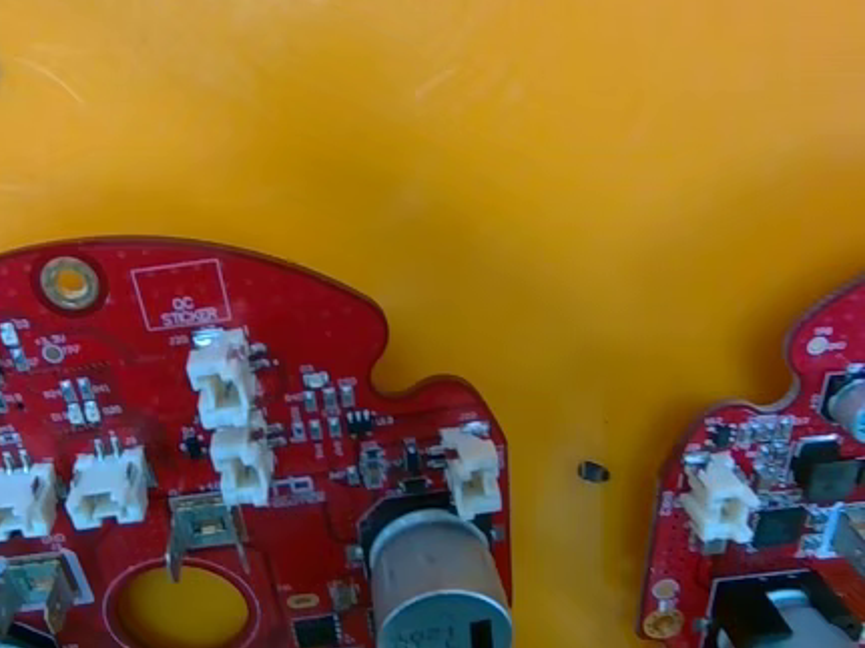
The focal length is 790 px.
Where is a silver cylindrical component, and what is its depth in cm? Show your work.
Pixel: (438, 598)
Endpoints: (374, 604), (502, 589)
Apparent size = √((502 − 374)² + (604 − 589)²) = 129 px
True size ≈ 1.5 cm
Depth = focal length × true size / apparent size = 790 × 1.5 / 129 = 9.2 cm
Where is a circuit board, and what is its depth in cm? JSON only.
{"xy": [57, 376], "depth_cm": 9.0}
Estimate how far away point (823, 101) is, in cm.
9.6
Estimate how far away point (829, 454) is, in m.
0.098
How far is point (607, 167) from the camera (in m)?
0.098
